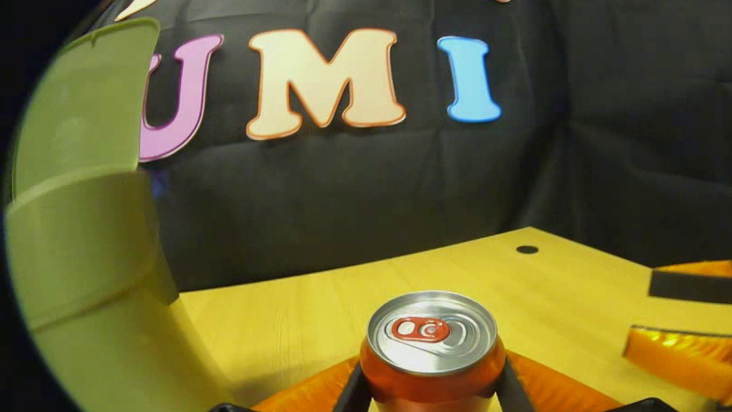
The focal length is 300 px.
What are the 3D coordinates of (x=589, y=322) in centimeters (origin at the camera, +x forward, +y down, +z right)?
(29.7, 19.0, 31.3)

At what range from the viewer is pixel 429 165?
0.684 m

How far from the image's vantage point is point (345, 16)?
56.4cm

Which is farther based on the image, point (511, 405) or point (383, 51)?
point (383, 51)

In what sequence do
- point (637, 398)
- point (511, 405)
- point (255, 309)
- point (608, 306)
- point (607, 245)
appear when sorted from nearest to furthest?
point (511, 405), point (637, 398), point (608, 306), point (255, 309), point (607, 245)

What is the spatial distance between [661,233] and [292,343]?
902 mm

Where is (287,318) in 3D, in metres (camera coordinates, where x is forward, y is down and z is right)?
(0.453, 0.208, -0.142)

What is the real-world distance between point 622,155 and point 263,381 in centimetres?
98.7

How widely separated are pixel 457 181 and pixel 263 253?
19.93 inches

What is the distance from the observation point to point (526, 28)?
66.4cm

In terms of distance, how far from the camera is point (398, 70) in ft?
2.037

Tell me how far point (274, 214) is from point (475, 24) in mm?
772

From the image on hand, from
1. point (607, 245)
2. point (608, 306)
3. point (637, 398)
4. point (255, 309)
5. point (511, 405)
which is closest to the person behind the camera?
point (511, 405)

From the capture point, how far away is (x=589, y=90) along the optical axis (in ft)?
2.093

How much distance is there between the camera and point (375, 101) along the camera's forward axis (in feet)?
2.037

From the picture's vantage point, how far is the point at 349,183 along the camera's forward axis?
2.112 ft

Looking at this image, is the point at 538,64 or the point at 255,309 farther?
the point at 538,64

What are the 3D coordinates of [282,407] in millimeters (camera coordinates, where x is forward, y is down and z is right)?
(81, 82, -37)

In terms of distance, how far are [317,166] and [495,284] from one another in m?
0.449

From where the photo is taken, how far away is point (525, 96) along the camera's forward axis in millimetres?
712

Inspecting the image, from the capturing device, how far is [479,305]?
11.8 cm

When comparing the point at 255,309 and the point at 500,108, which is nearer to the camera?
the point at 255,309

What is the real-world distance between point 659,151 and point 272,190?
953 millimetres
